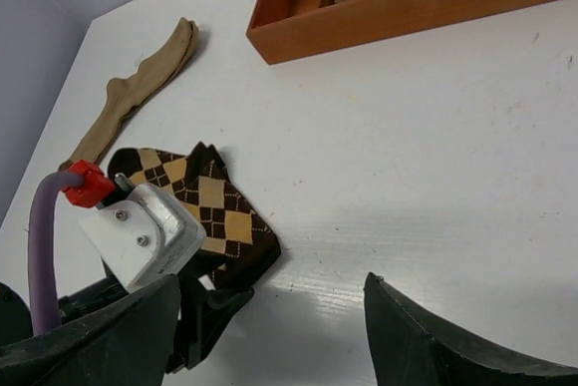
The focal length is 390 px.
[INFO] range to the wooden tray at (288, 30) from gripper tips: 34.6 cm.
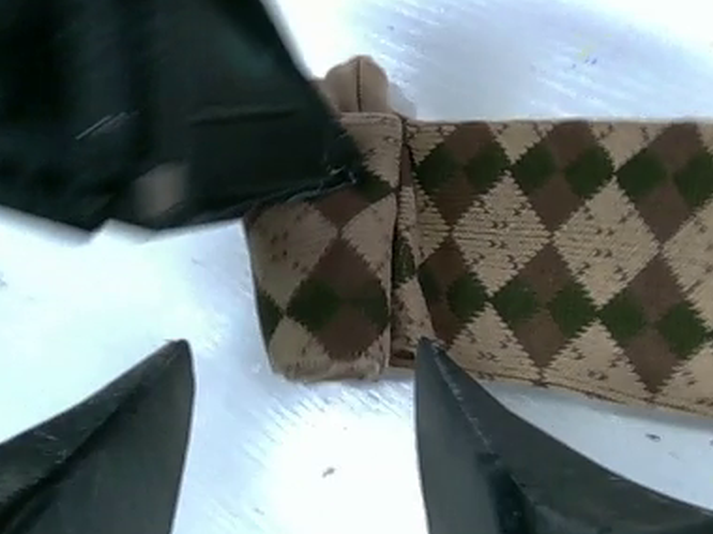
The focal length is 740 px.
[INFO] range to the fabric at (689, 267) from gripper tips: 10.9 cm.
